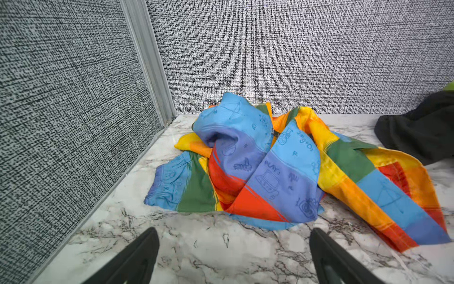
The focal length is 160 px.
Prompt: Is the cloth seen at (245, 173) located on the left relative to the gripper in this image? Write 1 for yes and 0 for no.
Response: 0

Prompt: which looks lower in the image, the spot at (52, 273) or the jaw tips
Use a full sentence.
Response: In the image, the spot at (52, 273) appears lower than the jaw tips.

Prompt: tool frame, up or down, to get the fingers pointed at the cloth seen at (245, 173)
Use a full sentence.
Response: For pointing at the cloth seen at (245, 173), the required vertical shift in the gripper's own frame is down.

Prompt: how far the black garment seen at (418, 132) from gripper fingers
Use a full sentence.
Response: The Euclidean distance from the gripper fingertips to the black garment seen at (418, 132) is 38.0 centimetres.

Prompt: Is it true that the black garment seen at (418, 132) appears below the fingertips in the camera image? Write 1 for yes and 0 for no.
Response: 0.

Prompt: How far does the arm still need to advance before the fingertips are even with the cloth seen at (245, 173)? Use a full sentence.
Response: The remaining forward travel before the fingers are even with the cloth seen at (245, 173) is 9.0 centimetres.

